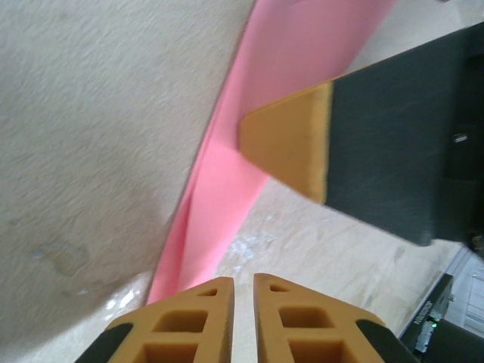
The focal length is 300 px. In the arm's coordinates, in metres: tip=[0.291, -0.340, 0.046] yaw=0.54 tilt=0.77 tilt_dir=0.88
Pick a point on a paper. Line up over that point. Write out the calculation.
Paper: pixel (223, 197)
Where the gripper would land: (195, 258)
Gap right in the picture ≈ 0.013 m
Gap up in the picture ≈ 0.022 m
Picture right, in the arm's axes = (cos(yaw), sin(yaw)) = (cos(0.54), sin(0.54)) = (0.858, 0.514)
Picture up, in the arm's axes = (-sin(yaw), cos(yaw)) = (-0.514, 0.858)
Move = gap right × picture right + gap up × picture up = 0.013 × (0.858, 0.514) + 0.022 × (-0.514, 0.858) = (0.000, 0.026) m
Goal = tip + move = (0.291, -0.340) + (0.000, 0.026) = (0.291, -0.314) m
Distance to move = √(0.000² + 0.026²) = 0.026 m
Already lined up (within 0.02 m)? 0.026 ≥ 0.02, so no
